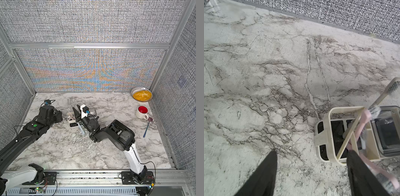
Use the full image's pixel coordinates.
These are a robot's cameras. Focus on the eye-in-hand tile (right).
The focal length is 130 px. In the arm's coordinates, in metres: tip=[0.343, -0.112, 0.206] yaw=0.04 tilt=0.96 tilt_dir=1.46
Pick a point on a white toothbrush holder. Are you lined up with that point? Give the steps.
White toothbrush holder: pixel (322, 138)
Spot straight below the gripper: (291, 155)
Offset right in the picture: about 0.046 m
Offset up in the picture: about 0.025 m
Picture right, in the arm's axes = (cos(yaw), sin(yaw)) = (cos(0.04), sin(0.04)) = (0.999, 0.040)
Picture up, in the arm's axes = (-sin(yaw), cos(yaw)) = (-0.040, 0.999)
Move = offset right * picture right + offset up * picture up = 0.046 * (0.999, 0.040) + 0.025 * (-0.040, 0.999) = (0.045, 0.027) m
New position = tip + move = (0.343, -0.112) + (0.045, 0.027) = (0.388, -0.085) m
Length of the move = sqrt(0.045^2 + 0.027^2) = 0.052 m
Lined up (within 0.02 m)? 0.052 >= 0.02, so no
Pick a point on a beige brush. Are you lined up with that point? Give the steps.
Beige brush: pixel (393, 88)
Spot straight below the gripper: (291, 155)
Offset right in the picture: about 0.103 m
Offset up in the picture: about 0.067 m
Picture right, in the arm's axes = (cos(yaw), sin(yaw)) = (cos(0.04), sin(0.04)) = (0.999, 0.040)
Picture up, in the arm's axes = (-sin(yaw), cos(yaw)) = (-0.040, 0.999)
Move = offset right * picture right + offset up * picture up = 0.103 * (0.999, 0.040) + 0.067 * (-0.040, 0.999) = (0.100, 0.071) m
New position = tip + move = (0.343, -0.112) + (0.100, 0.071) = (0.443, -0.041) m
Length of the move = sqrt(0.100^2 + 0.071^2) = 0.123 m
Lined up (within 0.02 m)? 0.123 >= 0.02, so no
